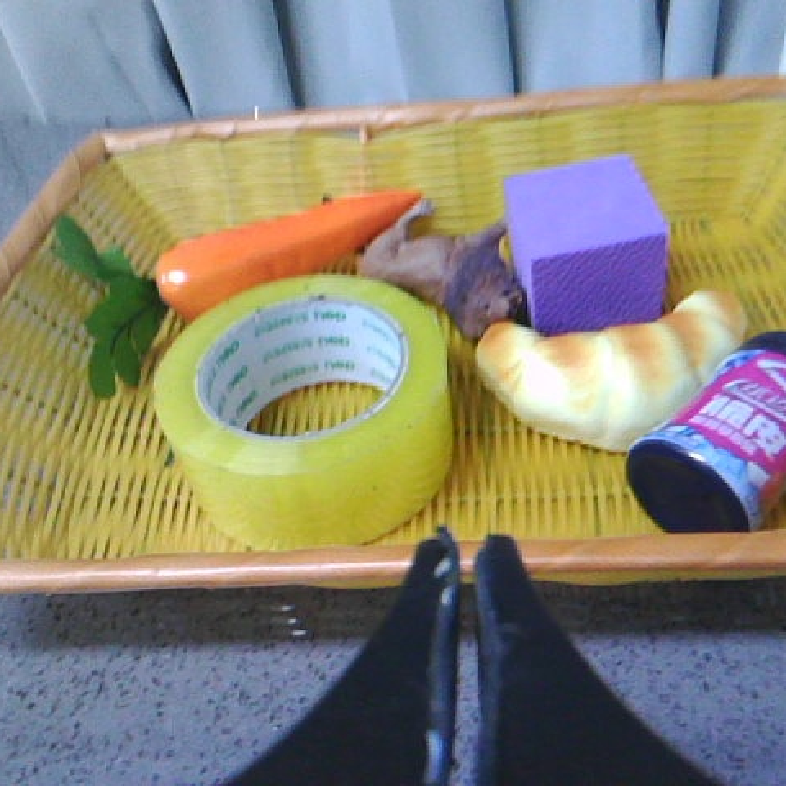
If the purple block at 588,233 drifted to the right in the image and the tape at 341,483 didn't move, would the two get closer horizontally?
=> no
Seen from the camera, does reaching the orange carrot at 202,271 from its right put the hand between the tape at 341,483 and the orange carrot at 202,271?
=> yes
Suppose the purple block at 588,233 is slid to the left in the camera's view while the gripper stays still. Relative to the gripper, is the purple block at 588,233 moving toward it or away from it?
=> toward it
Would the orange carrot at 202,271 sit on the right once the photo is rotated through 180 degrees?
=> yes
